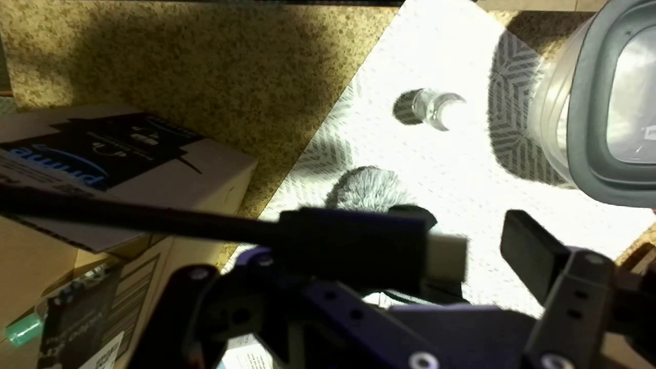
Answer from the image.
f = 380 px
farther from camera: the spot at pixel [263, 64] or the spot at pixel [631, 22]? spot at pixel [263, 64]
Kindly provide the distance between the spot at pixel [631, 22] and the box near [169, 190]. Give it in mm. Number only. 344
For the box near [169, 190] and the spot at pixel [429, 209], which is farther from the camera? spot at pixel [429, 209]
What's the depth to the spot at pixel [314, 188] (mm)? Number only. 422
Depth reading at the spot at pixel [500, 139] (mm)? Number only. 401
The spot at pixel [229, 112] — depth (mm)? Number only. 404
what is distance of the spot at pixel [472, 57] to the camera
Give it in mm. Number only. 381
